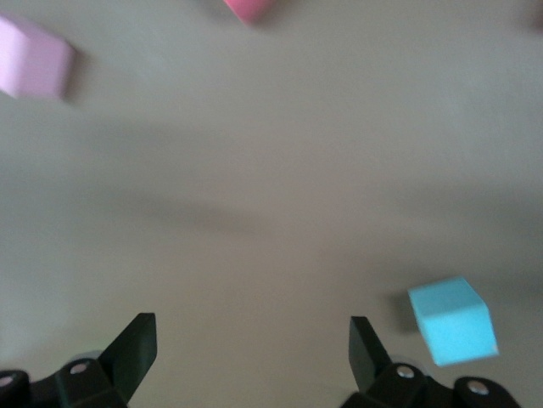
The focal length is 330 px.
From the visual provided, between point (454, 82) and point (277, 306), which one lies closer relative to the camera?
point (454, 82)

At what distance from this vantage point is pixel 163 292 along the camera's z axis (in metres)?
0.434

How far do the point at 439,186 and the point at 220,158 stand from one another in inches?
9.54

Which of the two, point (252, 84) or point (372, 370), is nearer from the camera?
point (372, 370)

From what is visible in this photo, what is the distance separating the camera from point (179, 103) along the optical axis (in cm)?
36.4

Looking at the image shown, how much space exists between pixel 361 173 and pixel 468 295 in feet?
0.565

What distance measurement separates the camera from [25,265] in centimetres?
45.1

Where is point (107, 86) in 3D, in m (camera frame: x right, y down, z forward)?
(-0.189, -0.137, 0.369)

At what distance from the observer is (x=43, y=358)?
49.3 cm

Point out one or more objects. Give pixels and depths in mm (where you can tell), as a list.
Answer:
- light blue block (452,320): 331 mm
- crimson red block (248,9)

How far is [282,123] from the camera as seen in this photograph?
356 mm

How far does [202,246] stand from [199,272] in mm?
37

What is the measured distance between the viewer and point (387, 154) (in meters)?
0.350

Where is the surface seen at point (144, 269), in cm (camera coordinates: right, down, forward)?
(-16.9, 8.1, 42.8)

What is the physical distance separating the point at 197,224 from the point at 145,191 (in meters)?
0.074

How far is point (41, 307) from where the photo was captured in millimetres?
467

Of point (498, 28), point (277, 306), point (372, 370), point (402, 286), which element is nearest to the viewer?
point (372, 370)

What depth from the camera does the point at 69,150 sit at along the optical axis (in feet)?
1.300
